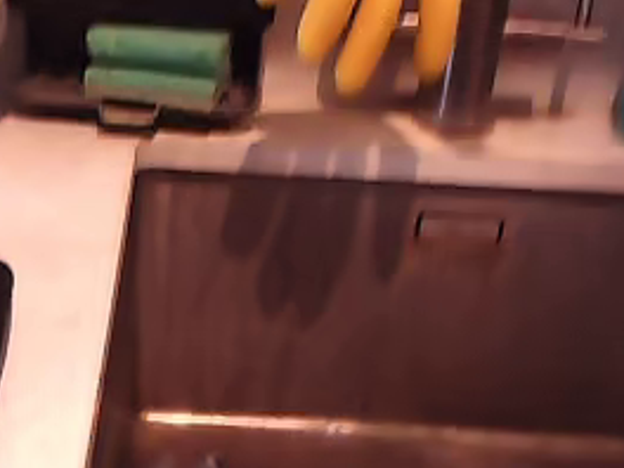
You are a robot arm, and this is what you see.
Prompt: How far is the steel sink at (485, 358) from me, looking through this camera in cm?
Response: 77.2 centimeters

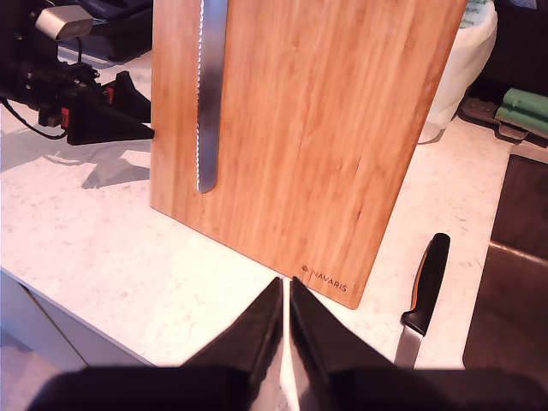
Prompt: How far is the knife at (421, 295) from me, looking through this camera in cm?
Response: 38.4 centimeters

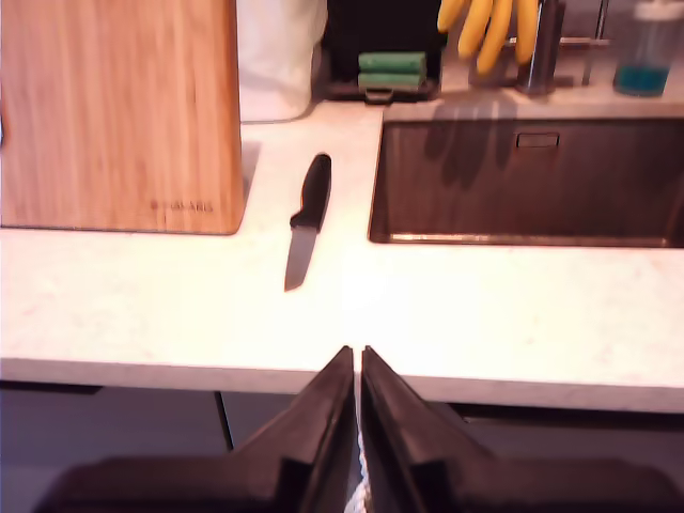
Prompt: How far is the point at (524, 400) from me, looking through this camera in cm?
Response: 23.8 centimeters

